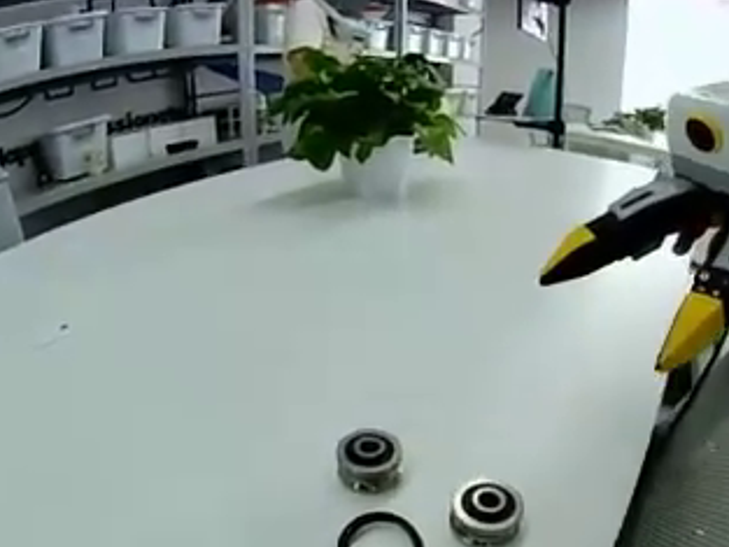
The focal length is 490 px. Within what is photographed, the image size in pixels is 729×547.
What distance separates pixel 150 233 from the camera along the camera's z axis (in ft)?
2.769

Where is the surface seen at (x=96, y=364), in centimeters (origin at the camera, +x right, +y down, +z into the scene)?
(-26.9, 7.6, 43.5)

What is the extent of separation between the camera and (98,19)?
1.783m

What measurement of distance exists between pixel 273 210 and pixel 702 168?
0.762 metres

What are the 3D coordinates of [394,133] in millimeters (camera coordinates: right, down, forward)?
(51, -266, 910)

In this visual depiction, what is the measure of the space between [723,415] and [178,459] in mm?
386

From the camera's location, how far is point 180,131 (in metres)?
2.523

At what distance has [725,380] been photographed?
0.283 m

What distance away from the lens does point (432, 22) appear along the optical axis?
4.315 m

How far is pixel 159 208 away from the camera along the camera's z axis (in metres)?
1.034

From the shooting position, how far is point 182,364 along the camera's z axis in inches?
16.91

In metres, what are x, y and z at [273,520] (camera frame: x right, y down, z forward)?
(-0.057, 0.142, 0.262)

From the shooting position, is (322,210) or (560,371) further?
(322,210)

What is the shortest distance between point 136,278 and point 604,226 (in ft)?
1.922

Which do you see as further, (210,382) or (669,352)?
(210,382)

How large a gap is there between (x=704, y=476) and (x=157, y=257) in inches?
28.89

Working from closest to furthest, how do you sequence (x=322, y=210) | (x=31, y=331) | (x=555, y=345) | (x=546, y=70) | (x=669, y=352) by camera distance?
1. (x=669, y=352)
2. (x=555, y=345)
3. (x=31, y=331)
4. (x=322, y=210)
5. (x=546, y=70)

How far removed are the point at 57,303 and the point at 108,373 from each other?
252 mm

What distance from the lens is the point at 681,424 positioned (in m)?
0.309

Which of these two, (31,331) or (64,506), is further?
(31,331)

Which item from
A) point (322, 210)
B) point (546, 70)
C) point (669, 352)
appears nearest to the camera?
point (669, 352)

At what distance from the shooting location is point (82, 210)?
238.7 cm

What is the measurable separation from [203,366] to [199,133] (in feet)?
8.157
